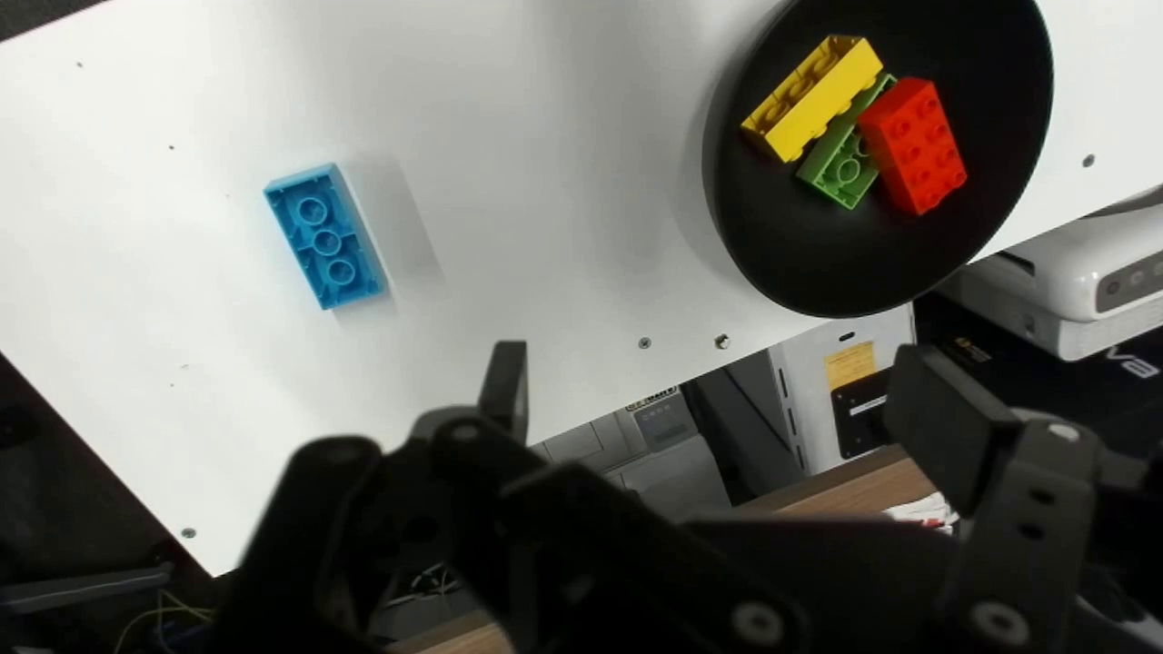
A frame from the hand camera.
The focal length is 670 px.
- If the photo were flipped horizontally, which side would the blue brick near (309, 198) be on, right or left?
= right
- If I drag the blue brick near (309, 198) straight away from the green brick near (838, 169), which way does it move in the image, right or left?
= left
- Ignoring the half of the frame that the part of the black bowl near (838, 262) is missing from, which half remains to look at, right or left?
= right
